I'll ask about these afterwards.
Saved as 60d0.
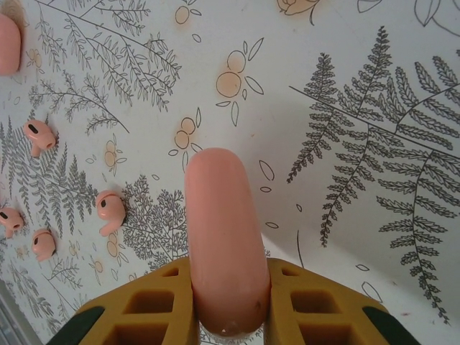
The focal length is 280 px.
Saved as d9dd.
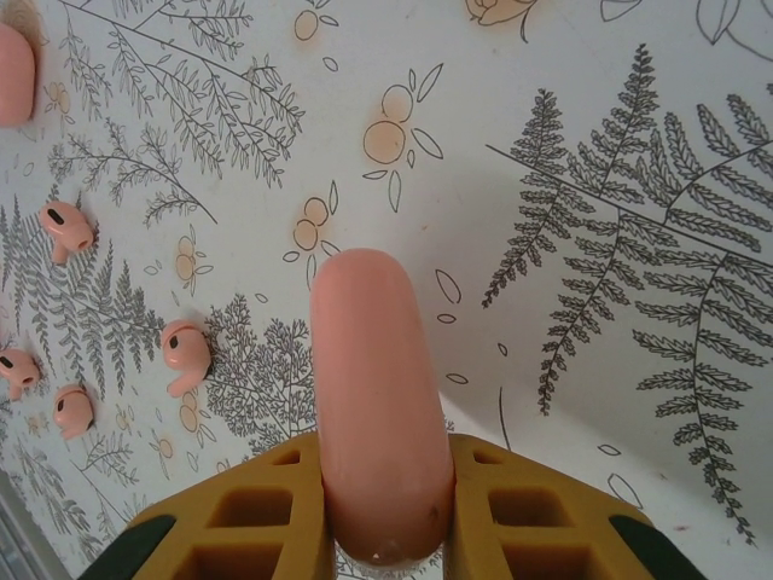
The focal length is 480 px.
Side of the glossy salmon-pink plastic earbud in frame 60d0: left.
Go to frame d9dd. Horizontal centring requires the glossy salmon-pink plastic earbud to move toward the right.
